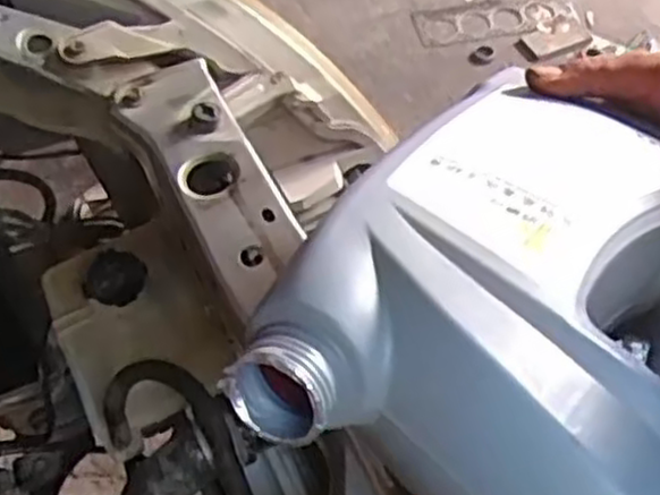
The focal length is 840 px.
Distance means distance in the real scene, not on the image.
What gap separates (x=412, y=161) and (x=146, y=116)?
243 mm

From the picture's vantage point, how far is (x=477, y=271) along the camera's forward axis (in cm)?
34.2

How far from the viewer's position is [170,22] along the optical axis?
0.637 meters

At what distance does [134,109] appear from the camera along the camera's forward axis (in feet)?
1.899

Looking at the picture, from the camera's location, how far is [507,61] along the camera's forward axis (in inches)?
81.42

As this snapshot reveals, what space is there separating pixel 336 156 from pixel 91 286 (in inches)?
9.67

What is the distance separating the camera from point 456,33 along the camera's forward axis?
2187 mm

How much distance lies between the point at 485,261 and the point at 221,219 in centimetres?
21.1

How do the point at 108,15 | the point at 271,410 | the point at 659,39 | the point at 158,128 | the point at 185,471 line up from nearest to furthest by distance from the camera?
the point at 271,410
the point at 185,471
the point at 158,128
the point at 108,15
the point at 659,39

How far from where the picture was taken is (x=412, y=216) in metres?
0.362

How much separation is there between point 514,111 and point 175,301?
26.2 centimetres

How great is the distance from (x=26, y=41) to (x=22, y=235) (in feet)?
0.740

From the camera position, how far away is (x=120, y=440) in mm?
527

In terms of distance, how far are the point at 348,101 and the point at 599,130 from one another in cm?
27.6

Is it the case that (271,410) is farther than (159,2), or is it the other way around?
(159,2)

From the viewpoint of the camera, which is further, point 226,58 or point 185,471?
point 226,58

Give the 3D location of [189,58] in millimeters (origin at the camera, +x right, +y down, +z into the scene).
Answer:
(-101, -136, 608)

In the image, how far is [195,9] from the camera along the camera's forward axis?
0.655 metres

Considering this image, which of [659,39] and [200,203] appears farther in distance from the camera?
[659,39]

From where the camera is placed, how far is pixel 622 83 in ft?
1.629

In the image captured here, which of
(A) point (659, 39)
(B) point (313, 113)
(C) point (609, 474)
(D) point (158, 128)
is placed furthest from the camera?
(A) point (659, 39)

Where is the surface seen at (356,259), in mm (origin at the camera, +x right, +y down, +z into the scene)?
(11, 5, 341)

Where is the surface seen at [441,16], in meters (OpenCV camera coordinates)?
(0.290, -0.603, 2.239)
